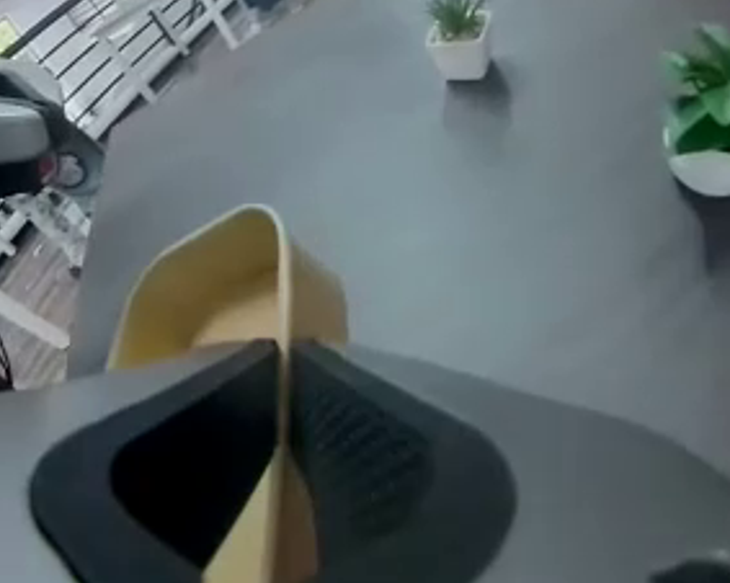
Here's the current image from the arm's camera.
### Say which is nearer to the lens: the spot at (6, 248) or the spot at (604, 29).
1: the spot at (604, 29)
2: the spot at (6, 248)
1

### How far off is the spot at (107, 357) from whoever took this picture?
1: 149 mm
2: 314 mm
2

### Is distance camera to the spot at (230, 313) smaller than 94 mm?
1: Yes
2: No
2

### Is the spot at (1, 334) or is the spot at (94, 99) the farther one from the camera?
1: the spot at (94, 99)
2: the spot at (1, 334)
1

